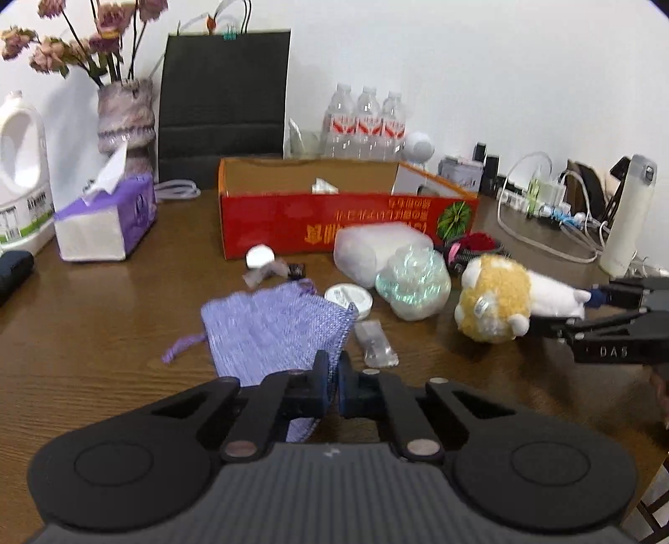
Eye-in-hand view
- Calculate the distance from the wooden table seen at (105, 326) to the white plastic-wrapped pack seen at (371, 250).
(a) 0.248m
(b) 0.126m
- (a)
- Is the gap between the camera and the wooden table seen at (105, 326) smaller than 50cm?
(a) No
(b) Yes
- (b)
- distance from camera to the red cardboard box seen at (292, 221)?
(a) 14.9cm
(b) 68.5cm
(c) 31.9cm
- (c)
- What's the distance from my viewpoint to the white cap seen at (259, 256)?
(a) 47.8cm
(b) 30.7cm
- (b)
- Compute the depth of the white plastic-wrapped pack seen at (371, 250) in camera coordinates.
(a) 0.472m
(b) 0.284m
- (b)
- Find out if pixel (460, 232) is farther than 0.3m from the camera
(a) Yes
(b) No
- (a)
